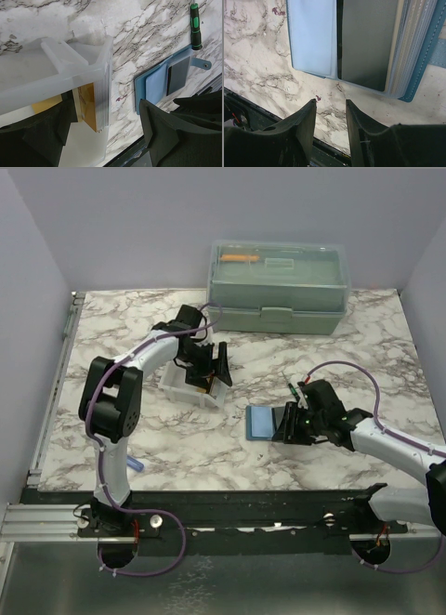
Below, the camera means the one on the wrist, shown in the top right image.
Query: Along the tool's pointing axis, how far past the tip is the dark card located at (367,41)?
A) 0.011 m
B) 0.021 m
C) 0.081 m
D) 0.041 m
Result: B
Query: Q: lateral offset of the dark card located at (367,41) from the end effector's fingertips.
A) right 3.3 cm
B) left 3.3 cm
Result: A
